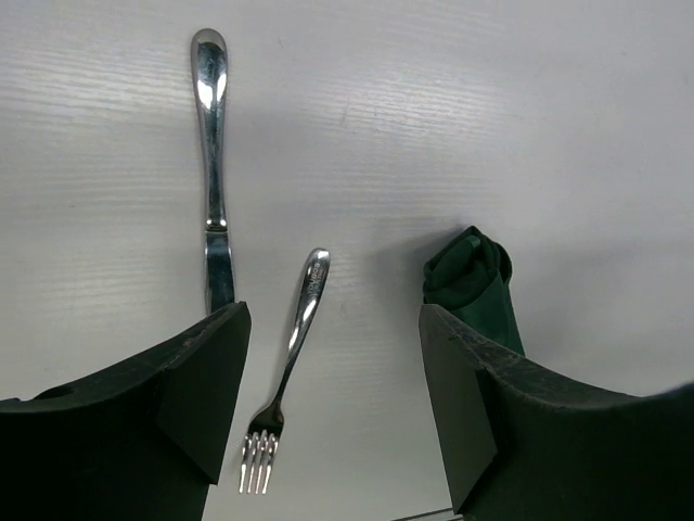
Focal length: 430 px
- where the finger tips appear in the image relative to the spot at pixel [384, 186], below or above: Below.
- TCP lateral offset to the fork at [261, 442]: Left 53 millimeters.
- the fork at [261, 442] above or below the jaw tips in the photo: Below.
